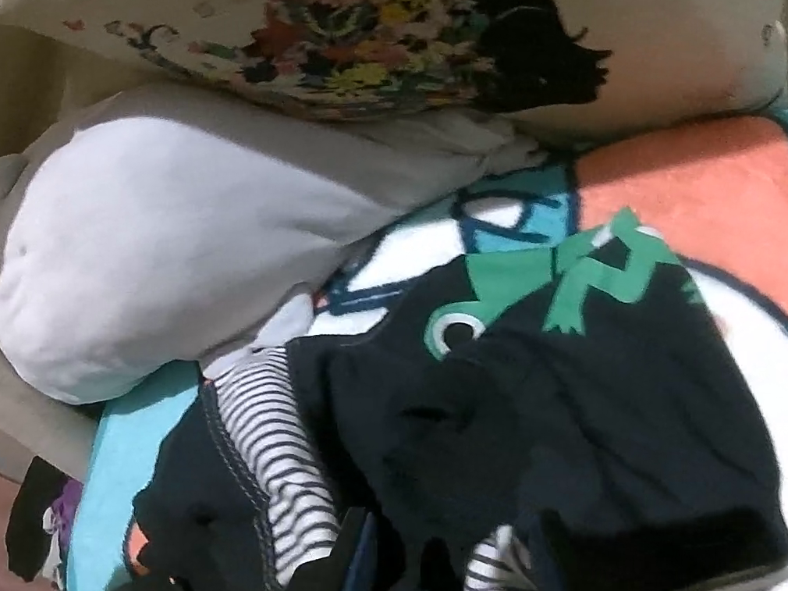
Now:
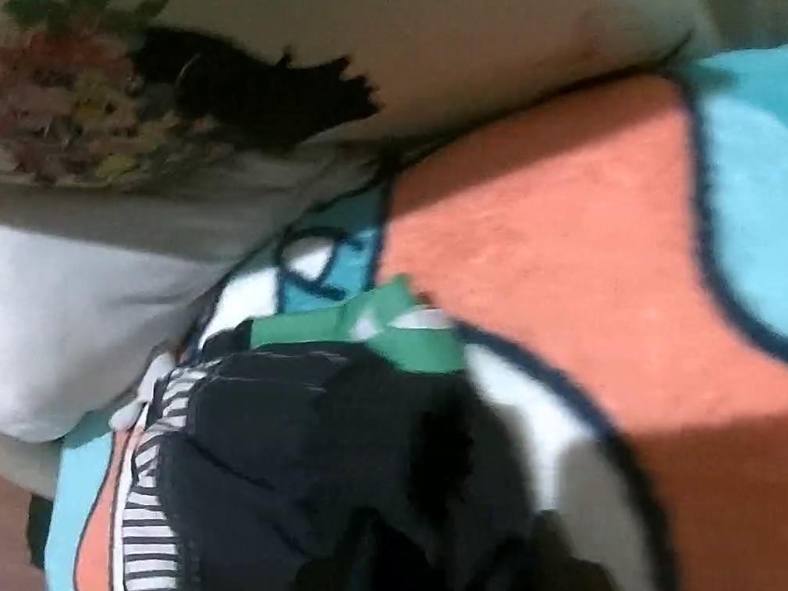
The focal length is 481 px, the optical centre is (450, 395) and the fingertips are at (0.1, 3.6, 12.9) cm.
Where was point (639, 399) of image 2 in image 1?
out of view
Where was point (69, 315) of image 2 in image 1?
[226, 227]
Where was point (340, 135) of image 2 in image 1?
[538, 117]
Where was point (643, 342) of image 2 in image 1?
out of view
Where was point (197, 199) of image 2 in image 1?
[384, 145]
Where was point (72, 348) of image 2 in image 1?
[210, 267]
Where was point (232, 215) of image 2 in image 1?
[420, 166]
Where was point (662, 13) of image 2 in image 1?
[772, 74]
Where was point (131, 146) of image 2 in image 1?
[401, 60]
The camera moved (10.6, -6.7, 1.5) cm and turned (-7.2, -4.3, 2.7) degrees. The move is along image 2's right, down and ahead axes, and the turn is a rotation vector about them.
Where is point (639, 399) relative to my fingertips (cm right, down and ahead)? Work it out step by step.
In image 1: out of view, so can't triangulate
Estimated depth ≈ 12.8 cm
Right of the camera ≈ 5.3 cm
Down from the camera ≈ 0.1 cm
Offset = (right, down, depth) − fingertips = (5.3, 0.1, 12.8) − (0.1, 3.6, 12.9) = (5.2, -3.5, -0.1) cm
Would closing now pinch that exact spot? no
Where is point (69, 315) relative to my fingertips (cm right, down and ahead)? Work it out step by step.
In image 1: (226, 227)
Lens distortion: too large to triangulate
Estimated depth ≈ 20.5 cm
Right of the camera ≈ -21.4 cm
Down from the camera ≈ -4.5 cm
Offset = (right, down, depth) − fingertips = (-21.4, -4.5, 20.5) − (0.1, 3.6, 12.9) = (-21.5, -8.1, 7.6) cm
Would closing now pinch that exact spot? no
